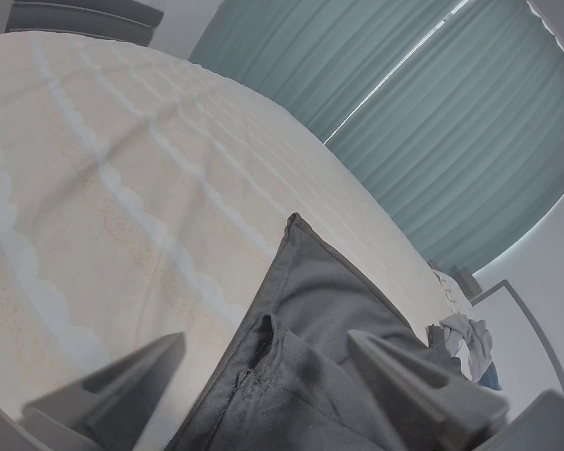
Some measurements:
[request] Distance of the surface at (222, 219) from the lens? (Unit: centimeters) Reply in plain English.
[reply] 17.3 centimeters, roughly.
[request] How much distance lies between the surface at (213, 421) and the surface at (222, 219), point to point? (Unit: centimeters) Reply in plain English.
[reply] roughly 14.5 centimeters
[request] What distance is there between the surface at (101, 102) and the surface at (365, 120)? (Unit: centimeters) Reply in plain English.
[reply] Roughly 161.6 centimeters in a straight line.
